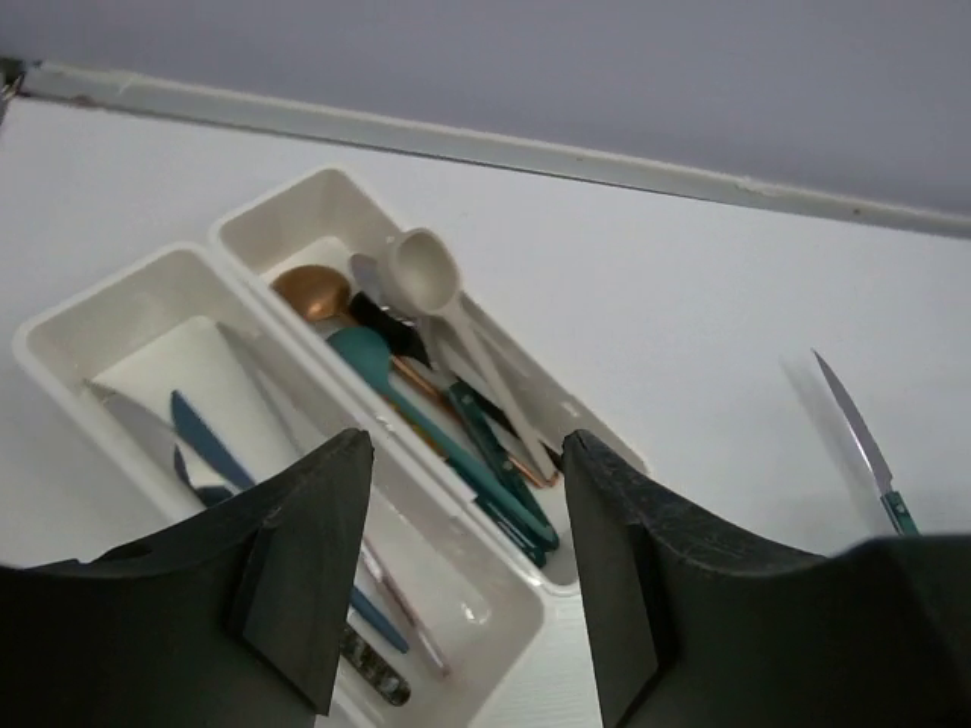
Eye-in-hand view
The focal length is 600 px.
### Horizontally, relative to the white trays at (108,298), is the cream spoon at (425,273) left or right in the picture?
a) right
b) left
a) right

### Considering only the image, should the blue knife at (205,440) be slid left or right to align with the gripper?
a) left
b) right
b) right

### Toward the blue knife at (205,440) in the image: is the copper spoon at (311,287) moved up or down?
a) up
b) down
b) down

### Taking the copper spoon at (311,287) as the fixed target, in which direction, right or left, must the white trays at (108,298) travel within the frame?
a) left
b) right
b) right

### Up or down in the image: which way must the cream spoon at (425,273) move to reach the blue knife at (205,440)?
a) up
b) down
b) down

